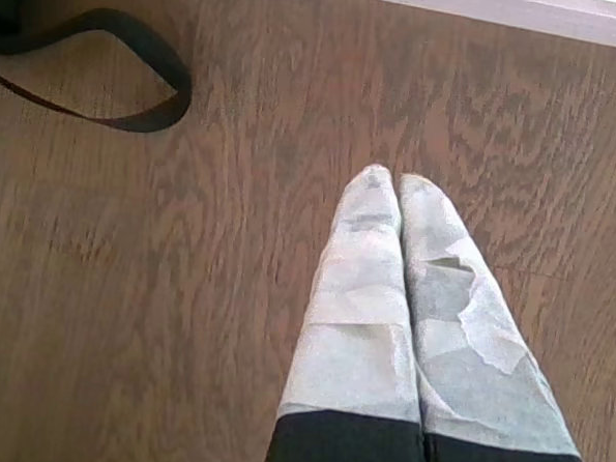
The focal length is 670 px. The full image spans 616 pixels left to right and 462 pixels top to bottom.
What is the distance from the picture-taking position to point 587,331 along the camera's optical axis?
61.8cm

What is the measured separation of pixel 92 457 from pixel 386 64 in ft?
1.484

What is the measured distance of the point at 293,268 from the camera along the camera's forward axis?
618 millimetres

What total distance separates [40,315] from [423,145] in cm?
38.7

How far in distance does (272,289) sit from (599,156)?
1.096 feet

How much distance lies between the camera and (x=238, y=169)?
0.621m

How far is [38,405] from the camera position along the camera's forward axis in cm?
61.4

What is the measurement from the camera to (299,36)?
625mm

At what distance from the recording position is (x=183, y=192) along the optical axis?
621mm

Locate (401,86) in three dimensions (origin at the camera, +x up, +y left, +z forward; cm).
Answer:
(13.6, -8.9, 62.3)

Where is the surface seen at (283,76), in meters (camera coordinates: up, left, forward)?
(0.145, 0.022, 0.624)

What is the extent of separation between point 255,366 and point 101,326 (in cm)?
14.5

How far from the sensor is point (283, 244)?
619 millimetres

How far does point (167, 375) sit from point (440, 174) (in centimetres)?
31.4

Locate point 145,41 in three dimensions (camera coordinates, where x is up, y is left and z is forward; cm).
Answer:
(17.6, 15.1, 62.5)

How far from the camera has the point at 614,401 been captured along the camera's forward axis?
61.6 centimetres

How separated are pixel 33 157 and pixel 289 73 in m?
0.250

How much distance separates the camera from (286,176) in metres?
0.621
